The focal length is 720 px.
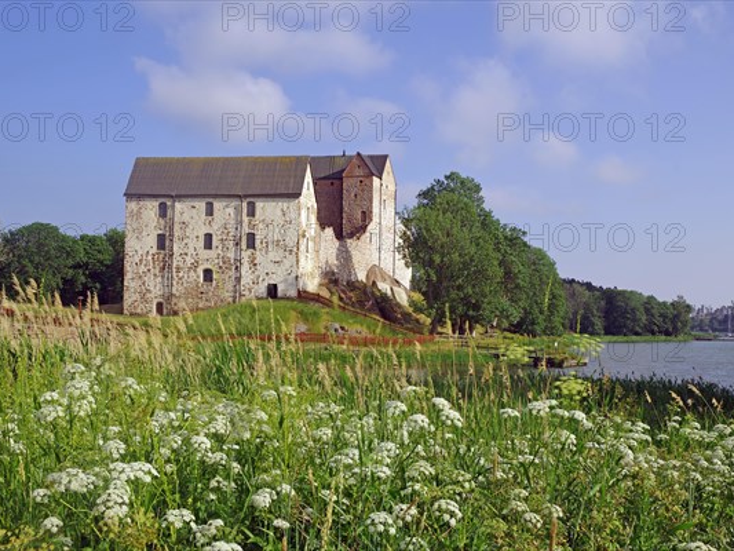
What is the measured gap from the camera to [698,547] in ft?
13.1

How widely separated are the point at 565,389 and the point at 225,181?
157 feet

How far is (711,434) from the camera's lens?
21.3 feet

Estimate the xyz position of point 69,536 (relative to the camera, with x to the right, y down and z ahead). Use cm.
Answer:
(-157, 138, 379)

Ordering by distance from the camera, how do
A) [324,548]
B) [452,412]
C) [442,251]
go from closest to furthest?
[324,548] → [452,412] → [442,251]

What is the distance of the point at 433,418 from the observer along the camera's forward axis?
597cm

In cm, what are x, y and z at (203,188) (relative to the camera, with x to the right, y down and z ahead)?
(-1208, -645, 5289)

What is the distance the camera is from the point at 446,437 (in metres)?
5.55

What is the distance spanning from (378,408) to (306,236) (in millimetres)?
46606

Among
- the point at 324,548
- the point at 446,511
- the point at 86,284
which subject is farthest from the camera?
the point at 86,284

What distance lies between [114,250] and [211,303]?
96.3ft

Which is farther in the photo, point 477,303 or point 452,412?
point 477,303

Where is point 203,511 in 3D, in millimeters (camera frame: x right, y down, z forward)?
(-962, 1387, 4213)

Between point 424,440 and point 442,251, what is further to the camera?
point 442,251

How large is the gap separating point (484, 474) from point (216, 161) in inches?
2059

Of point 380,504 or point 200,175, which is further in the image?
point 200,175

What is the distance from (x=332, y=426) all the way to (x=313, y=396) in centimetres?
118

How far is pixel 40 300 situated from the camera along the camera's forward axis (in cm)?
1075

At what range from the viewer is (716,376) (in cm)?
2910

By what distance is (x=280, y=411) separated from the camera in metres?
5.05

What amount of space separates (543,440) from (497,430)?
93 centimetres

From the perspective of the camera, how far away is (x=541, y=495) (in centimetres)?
463

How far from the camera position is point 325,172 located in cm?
6227
